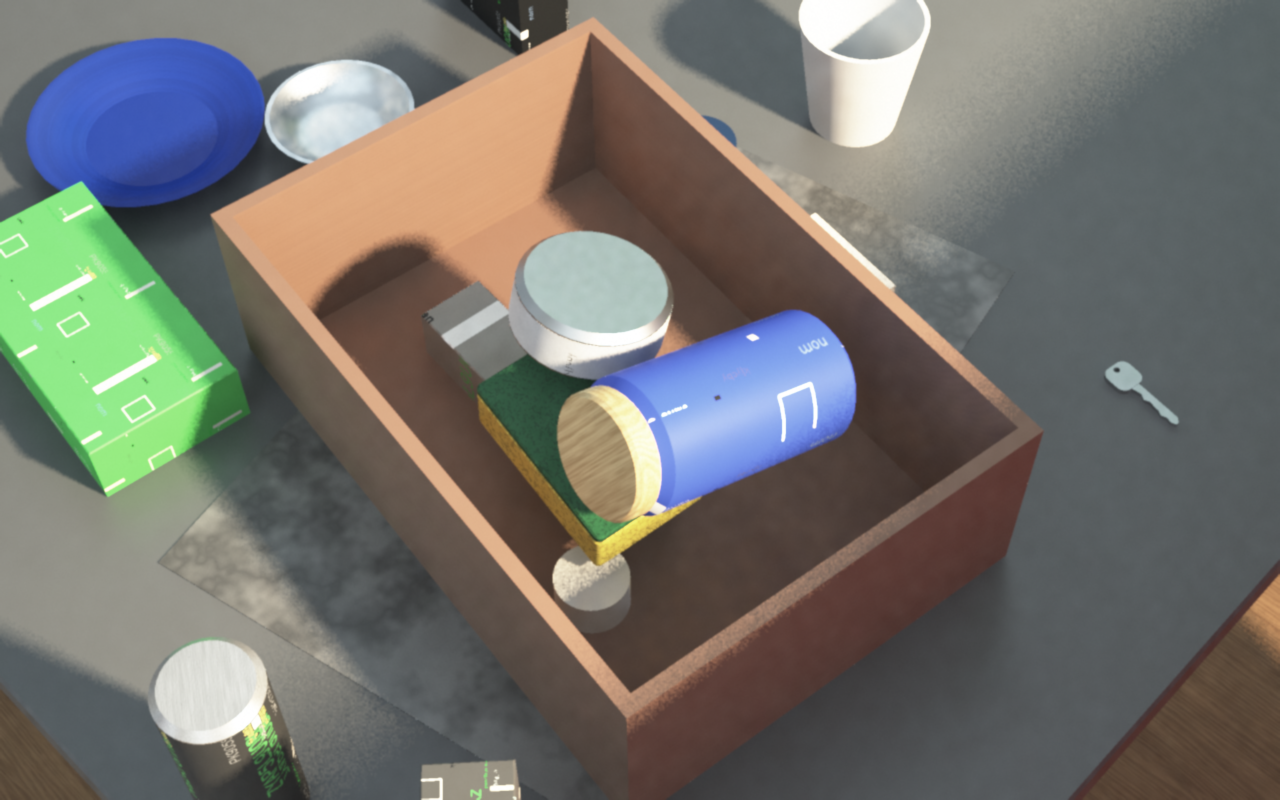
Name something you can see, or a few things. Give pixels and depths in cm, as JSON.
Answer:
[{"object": "bowl", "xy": [333, 107], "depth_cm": 120.2}, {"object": "cup", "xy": [855, 86], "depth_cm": 112.8}]

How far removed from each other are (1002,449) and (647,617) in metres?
0.213

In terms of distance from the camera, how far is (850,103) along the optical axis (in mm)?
1144

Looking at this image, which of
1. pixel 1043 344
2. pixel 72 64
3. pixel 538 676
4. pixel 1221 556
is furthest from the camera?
pixel 72 64

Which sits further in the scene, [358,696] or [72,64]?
[72,64]

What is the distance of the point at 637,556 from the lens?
0.996 meters

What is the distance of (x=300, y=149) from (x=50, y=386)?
24.7cm

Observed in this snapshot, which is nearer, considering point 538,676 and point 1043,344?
point 538,676

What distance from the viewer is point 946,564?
3.102ft

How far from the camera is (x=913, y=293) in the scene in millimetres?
1109

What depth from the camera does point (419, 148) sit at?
104.8 centimetres

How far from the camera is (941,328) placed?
109.3 centimetres

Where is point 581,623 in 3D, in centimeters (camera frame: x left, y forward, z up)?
(3.1, 96.1, -11.9)

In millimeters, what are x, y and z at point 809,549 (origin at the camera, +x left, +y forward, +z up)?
(-94, 998, -83)

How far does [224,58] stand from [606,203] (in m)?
0.282

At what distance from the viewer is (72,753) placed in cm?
93.3

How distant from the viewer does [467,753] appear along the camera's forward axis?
36.69 inches

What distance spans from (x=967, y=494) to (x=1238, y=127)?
440mm
